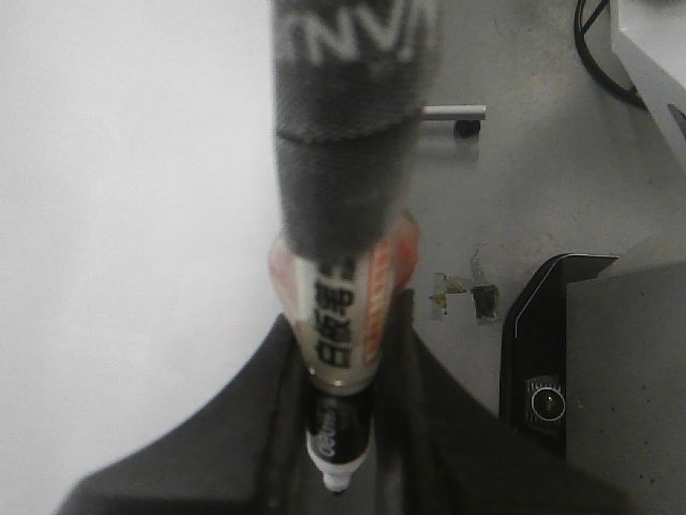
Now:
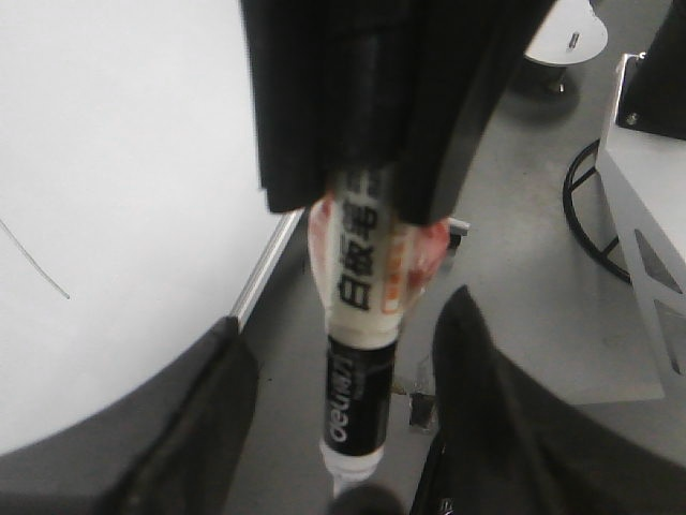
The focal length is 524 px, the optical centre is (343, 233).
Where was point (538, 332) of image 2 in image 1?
[581, 194]
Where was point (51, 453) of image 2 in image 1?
on the gripper
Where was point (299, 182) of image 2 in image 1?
moved
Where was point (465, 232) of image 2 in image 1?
[483, 115]
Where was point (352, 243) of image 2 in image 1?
moved
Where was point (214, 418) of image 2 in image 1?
on the gripper
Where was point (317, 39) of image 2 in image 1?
moved
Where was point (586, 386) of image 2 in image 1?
[643, 234]
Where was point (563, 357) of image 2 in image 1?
[612, 212]
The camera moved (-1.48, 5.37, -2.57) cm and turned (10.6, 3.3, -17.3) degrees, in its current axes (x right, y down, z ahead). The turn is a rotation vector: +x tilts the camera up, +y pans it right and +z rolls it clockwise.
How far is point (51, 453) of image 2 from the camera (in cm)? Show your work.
Match in image 1: it moves with the camera, so can't triangulate
Estimated depth: about 7.4 cm
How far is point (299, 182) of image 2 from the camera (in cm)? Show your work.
Match in image 1: it moved, so can't triangulate
Estimated depth: about 7.7 cm
